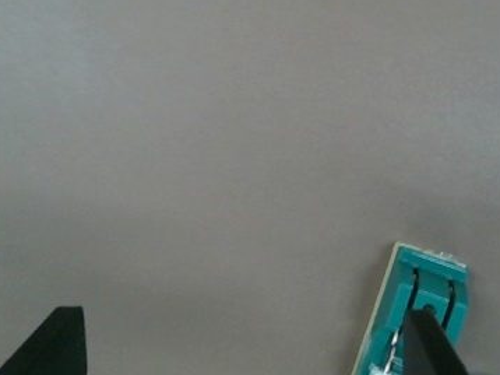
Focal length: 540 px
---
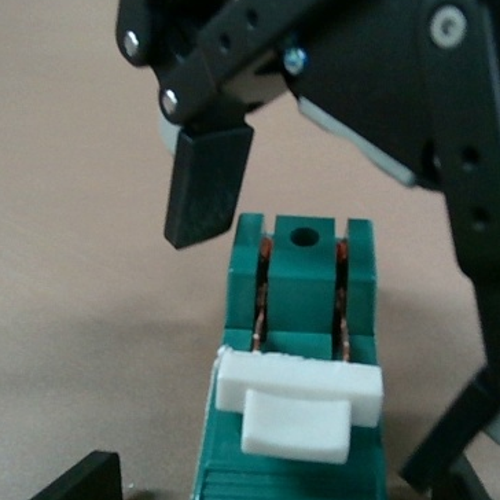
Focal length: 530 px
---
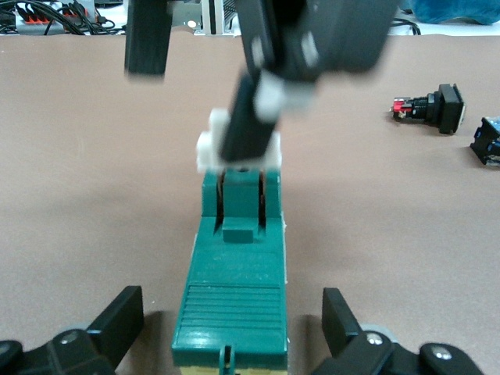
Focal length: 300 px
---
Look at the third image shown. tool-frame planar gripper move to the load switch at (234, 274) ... right by 0.3 cm and up by 3.0 cm
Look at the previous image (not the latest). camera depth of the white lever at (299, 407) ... 11.5 cm
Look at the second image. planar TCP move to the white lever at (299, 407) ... right by 0.9 cm and up by 3.7 cm
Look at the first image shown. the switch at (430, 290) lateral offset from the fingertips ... right by 9.7 cm
